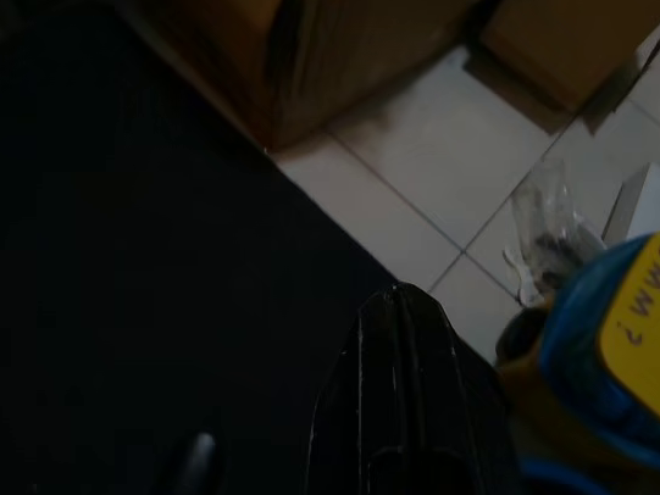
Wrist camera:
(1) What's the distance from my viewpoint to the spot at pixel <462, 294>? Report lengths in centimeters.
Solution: 81.2 cm.
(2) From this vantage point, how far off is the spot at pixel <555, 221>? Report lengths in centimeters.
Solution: 85.6 cm.
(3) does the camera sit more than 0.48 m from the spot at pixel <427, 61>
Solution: Yes.
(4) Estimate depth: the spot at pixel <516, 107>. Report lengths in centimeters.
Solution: 97.7 cm.
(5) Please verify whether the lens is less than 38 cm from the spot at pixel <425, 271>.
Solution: No.
